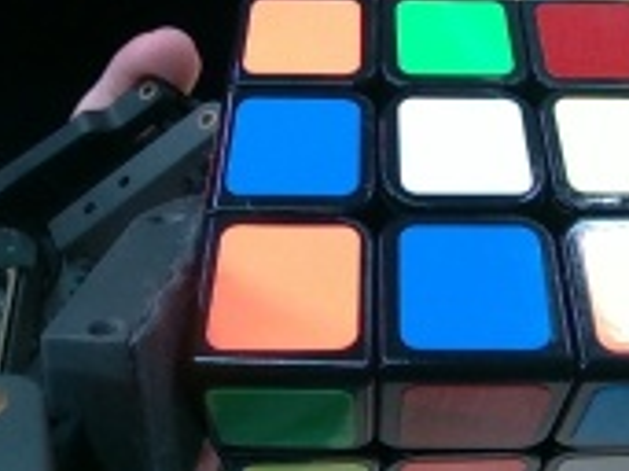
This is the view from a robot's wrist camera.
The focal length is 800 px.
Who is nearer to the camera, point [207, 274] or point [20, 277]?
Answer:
That would be point [207, 274].
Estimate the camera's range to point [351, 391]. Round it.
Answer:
I'd say 0.08 m.
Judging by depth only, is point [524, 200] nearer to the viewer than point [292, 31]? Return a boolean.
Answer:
True
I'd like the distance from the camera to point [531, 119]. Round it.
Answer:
The depth is 0.09 m.
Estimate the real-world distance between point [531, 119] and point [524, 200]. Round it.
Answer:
0.01 m or so.
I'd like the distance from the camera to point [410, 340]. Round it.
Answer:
I'd say 0.08 m.
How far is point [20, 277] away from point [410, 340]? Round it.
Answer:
Roughly 0.12 m.
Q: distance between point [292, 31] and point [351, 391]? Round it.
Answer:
Best guess: 0.05 m.
